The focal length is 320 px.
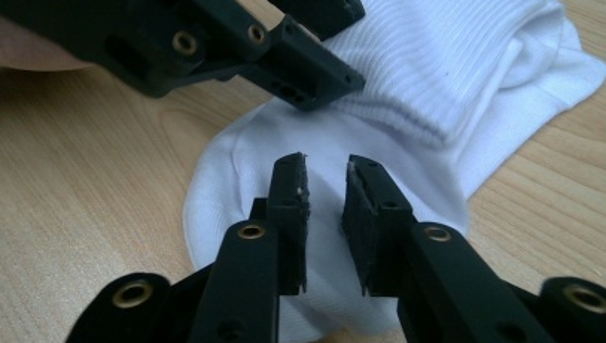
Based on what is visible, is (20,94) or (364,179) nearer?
(364,179)

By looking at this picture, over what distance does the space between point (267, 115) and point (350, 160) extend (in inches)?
2.05

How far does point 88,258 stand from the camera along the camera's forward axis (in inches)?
4.19

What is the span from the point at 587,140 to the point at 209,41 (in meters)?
0.150

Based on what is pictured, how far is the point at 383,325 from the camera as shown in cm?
8.5

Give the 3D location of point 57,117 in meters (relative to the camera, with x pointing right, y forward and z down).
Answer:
(-0.104, 0.135, -0.023)

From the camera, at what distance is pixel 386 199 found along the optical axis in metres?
0.074

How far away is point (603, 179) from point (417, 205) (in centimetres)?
8.3

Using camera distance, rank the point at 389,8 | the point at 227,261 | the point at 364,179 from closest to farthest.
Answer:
1. the point at 227,261
2. the point at 364,179
3. the point at 389,8

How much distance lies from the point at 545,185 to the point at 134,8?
5.62 inches

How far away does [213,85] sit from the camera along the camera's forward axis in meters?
0.145

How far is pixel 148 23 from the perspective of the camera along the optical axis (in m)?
0.064

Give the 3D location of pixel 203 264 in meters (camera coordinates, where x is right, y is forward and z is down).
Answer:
(-0.031, 0.100, 0.029)

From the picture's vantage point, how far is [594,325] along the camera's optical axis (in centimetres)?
5.0

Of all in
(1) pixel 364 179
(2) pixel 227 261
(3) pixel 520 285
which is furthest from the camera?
(3) pixel 520 285

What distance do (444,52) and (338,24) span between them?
4.1cm

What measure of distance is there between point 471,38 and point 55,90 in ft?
0.576

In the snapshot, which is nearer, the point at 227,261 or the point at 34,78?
the point at 227,261

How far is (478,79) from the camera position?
0.379 feet

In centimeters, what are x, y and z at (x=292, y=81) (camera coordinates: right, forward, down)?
(-0.3, 10.5, -2.9)

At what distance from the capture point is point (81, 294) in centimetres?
10.1

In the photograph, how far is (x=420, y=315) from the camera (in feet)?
0.210
